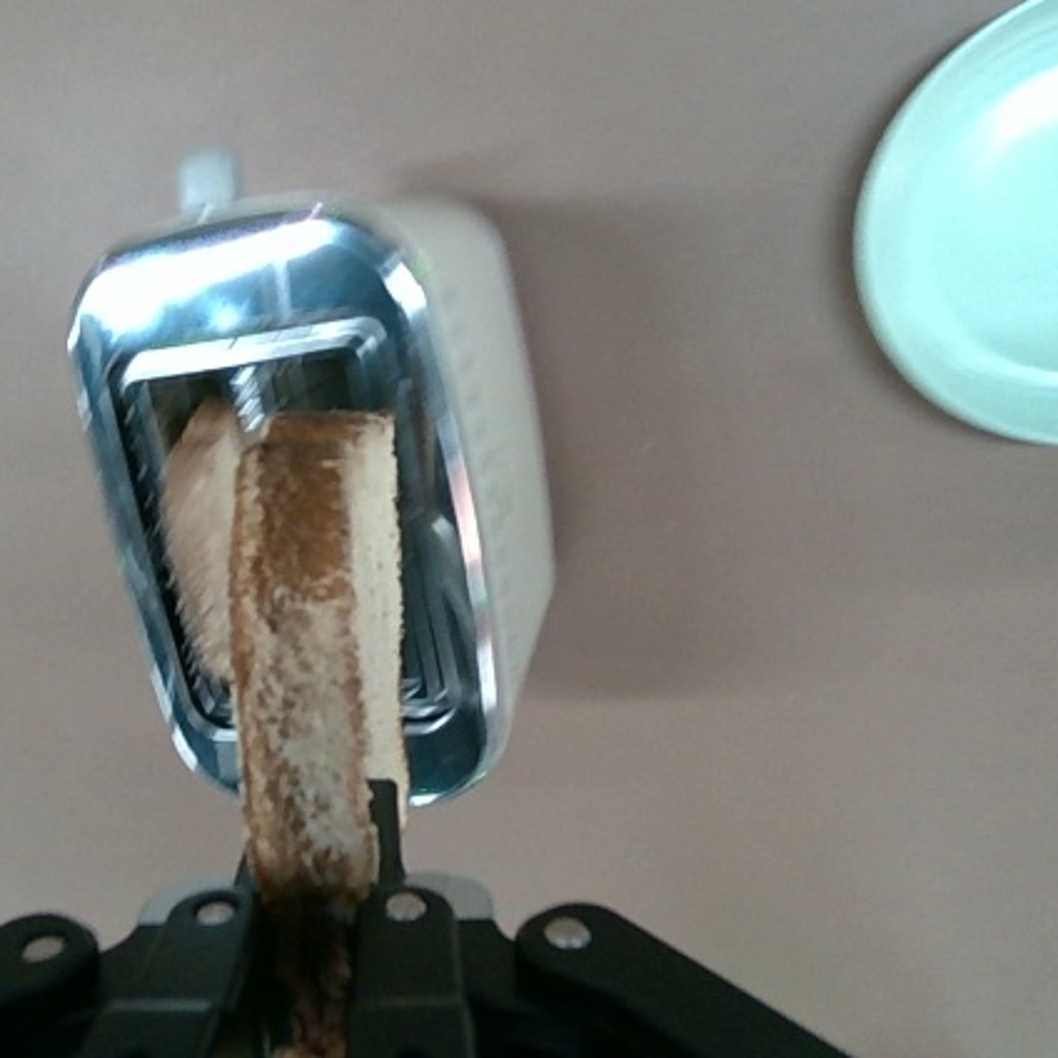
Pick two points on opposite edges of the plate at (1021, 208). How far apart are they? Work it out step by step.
Real size ≈ 18.6 cm
Edge pixels: (1020, 6), (1020, 437)
Size in pixels = 437 - 6 = 431 px
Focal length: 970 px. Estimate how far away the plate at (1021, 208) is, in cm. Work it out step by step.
Depth = focal length × real size / size in pixels = 970 × 18.6 / 431 = 41.9 cm
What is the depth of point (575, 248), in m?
0.49
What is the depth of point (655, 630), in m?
0.54
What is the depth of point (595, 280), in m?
0.49
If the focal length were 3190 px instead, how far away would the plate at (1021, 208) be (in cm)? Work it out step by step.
Depth = focal length × real size / size in pixels = 3190 × 18.6 / 431 = 137.7 cm
